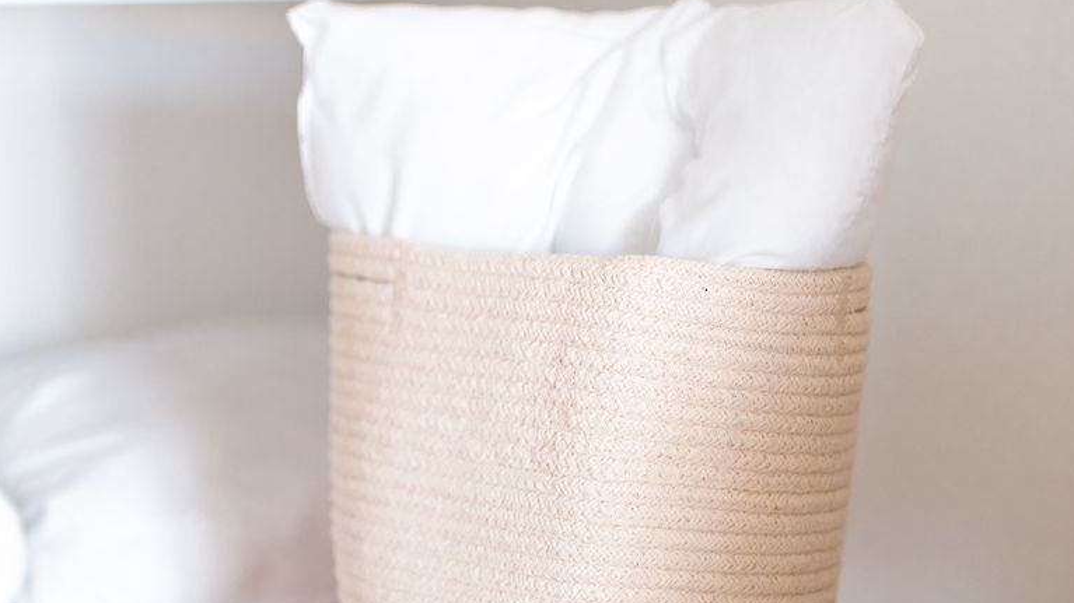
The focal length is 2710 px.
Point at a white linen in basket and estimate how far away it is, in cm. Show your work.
Position in the image: (608, 128)
Edge pixels: (301, 122), (888, 133)
Span in pixels = √((888 − 301)² + (133 − 122)²) = 587 px
Physical span ≈ 28.1 cm
Distance from the camera = focal length × physical span / span in pixels = 2710 × 28.1 / 587 = 129.7 cm
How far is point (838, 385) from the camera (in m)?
1.28
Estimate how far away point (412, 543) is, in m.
1.32
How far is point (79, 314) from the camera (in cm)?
182.6
